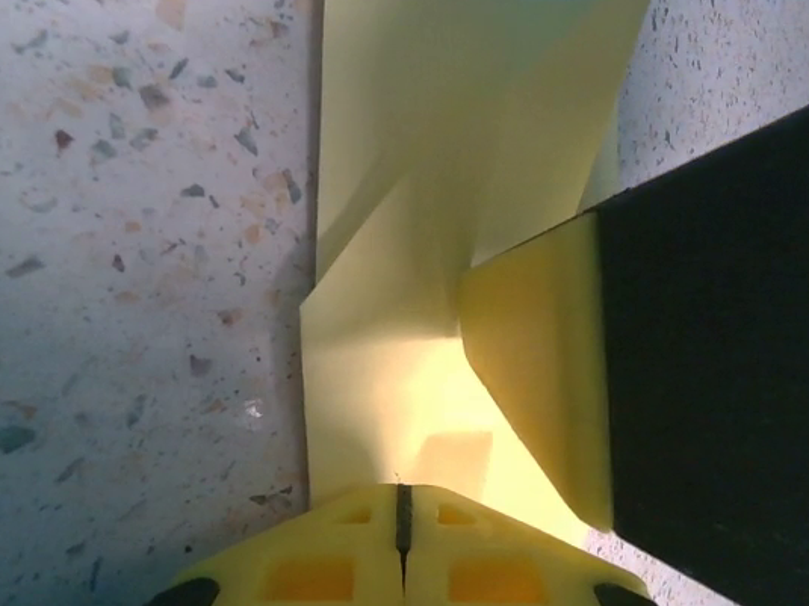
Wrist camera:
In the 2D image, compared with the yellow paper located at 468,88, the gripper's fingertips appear lower.
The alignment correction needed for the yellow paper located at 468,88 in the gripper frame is 11 mm to the right and 59 mm up.
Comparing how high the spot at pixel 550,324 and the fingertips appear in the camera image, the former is higher.
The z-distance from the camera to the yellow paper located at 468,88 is 106 mm.
